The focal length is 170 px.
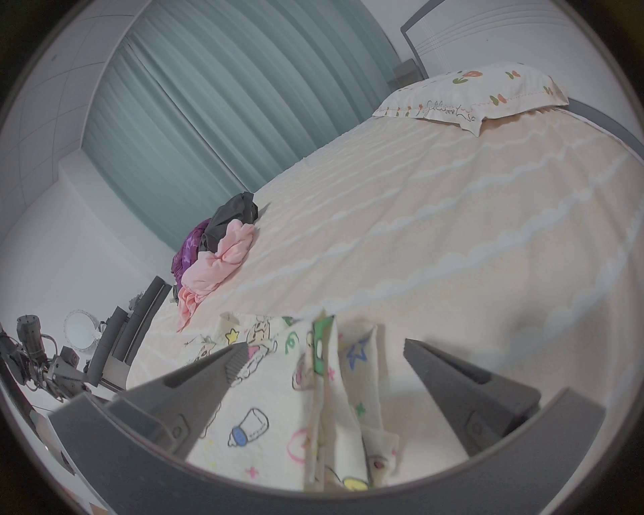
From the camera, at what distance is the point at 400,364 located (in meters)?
0.098

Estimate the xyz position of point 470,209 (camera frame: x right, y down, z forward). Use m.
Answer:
(0.147, -0.048, 0.135)

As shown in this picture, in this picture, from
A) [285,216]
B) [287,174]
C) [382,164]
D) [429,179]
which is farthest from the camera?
[287,174]

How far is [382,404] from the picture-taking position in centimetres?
8.7

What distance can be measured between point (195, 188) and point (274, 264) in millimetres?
1857

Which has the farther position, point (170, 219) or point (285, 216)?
point (170, 219)

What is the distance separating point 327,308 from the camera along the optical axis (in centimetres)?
16.7

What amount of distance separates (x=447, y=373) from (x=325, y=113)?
59.94 inches

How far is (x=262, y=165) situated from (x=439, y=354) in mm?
1651

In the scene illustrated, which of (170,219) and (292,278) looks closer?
(292,278)

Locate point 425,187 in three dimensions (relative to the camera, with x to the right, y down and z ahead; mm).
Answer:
(132, -90, 193)

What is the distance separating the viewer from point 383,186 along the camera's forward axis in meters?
0.249

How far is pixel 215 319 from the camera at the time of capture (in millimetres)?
281

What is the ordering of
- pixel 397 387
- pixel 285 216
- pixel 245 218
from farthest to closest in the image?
pixel 245 218, pixel 285 216, pixel 397 387

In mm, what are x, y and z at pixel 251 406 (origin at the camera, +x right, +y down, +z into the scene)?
(-50, 104, 94)

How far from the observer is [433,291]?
0.381 feet

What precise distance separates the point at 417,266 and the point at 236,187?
1.751 meters

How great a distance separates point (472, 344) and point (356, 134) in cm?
87.0

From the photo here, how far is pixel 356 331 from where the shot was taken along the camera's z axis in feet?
0.418

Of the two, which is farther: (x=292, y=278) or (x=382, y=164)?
(x=382, y=164)

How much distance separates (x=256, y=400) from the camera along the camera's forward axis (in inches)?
3.78

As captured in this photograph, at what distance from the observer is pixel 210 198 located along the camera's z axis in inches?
61.20

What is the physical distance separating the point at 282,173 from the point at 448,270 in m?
1.163
